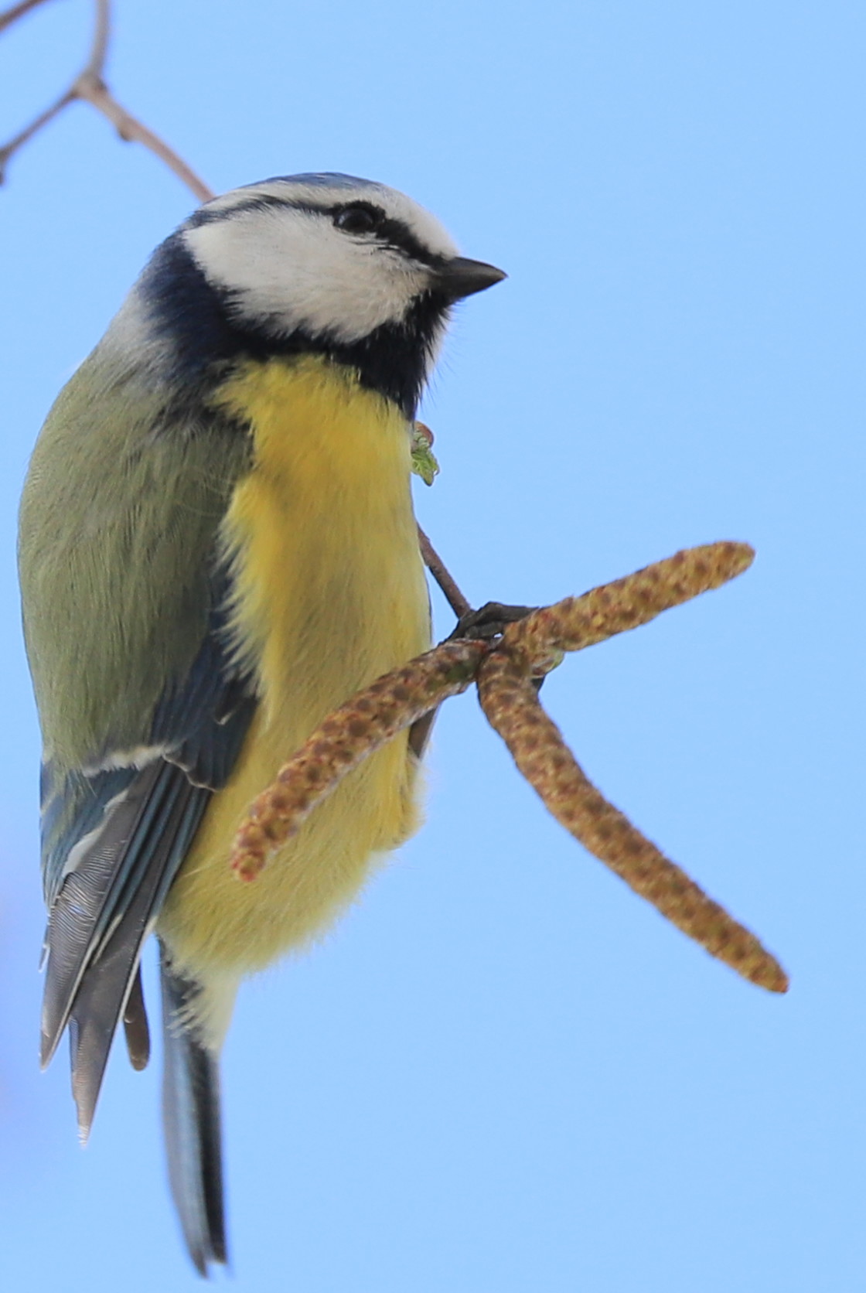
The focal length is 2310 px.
What's the range from the camera to the brown catkin near (610, 823)? In mm, please. Just the number. -> 184
How much distance separates the camera from the bird near (228, 615)? In mm, please. Just the number. -> 246
Less than 200 mm from the camera: is that where pixel (438, 284) is? -> No.
How far back from the lens is pixel (70, 822)? In mm, please. Just the number. -> 258
